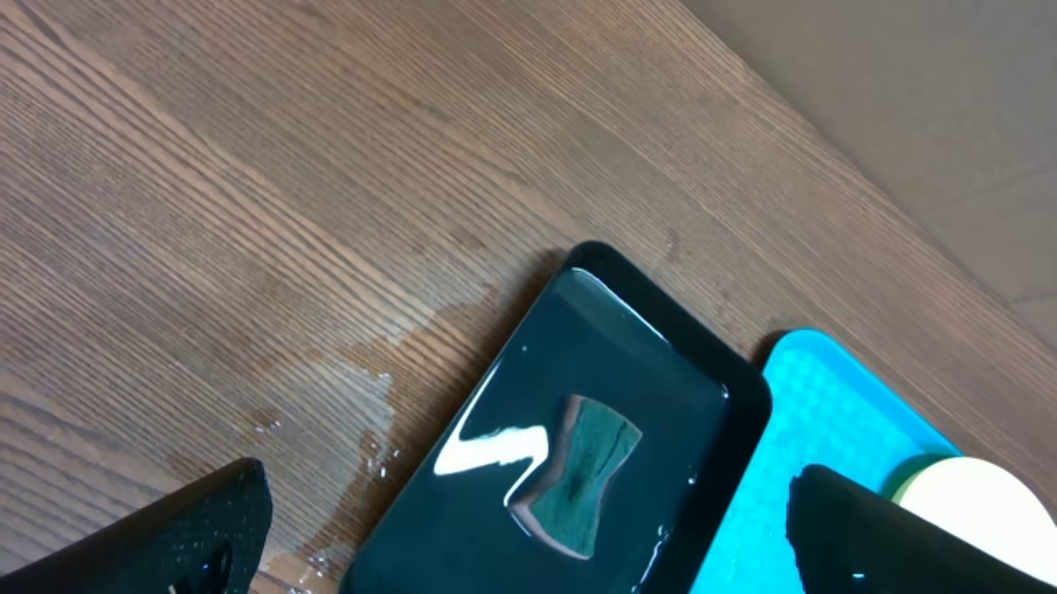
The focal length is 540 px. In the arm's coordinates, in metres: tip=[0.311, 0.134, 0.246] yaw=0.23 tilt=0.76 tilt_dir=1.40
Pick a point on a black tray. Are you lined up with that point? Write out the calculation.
Black tray: at (644, 370)
Spot straight below the gripper: (384, 444)
Offset right in the image ≈ 0.181 m
Offset up in the image ≈ 0.052 m
Image right, in the arm's axes = (cos(yaw), sin(yaw)) = (cos(0.23), sin(0.23)) = (0.974, 0.228)
Image up, in the arm's axes = (-sin(yaw), cos(yaw)) = (-0.228, 0.974)
Move = offset right × image right + offset up × image up = 0.181 × (0.974, 0.228) + 0.052 × (-0.228, 0.974) = (0.164, 0.092) m
New position = tip + move = (0.311, 0.134) + (0.164, 0.092) = (0.475, 0.226) m
Distance to move = √(0.164² + 0.092²) = 0.188 m
Lined up (within 0.02 m)? 0.188 ≥ 0.02, so no
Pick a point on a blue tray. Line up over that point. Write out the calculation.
Blue tray: at (767, 487)
Spot straight below the gripper: (384, 444)
Offset right in the image ≈ 0.285 m
Offset up in the image ≈ -0.033 m
Image right, in the arm's axes = (cos(yaw), sin(yaw)) = (cos(0.23), sin(0.23)) = (0.974, 0.228)
Image up, in the arm's axes = (-sin(yaw), cos(yaw)) = (-0.228, 0.974)
Move = offset right × image right + offset up × image up = 0.285 × (0.974, 0.228) + (-0.033) × (-0.228, 0.974) = (0.285, 0.033) m
New position = tip + move = (0.311, 0.134) + (0.285, 0.033) = (0.596, 0.167) m
Distance to move = √(0.285² + 0.033²) = 0.287 m
Lined up to begin with (within 0.02 m)? 0.287 ≥ 0.02, so no
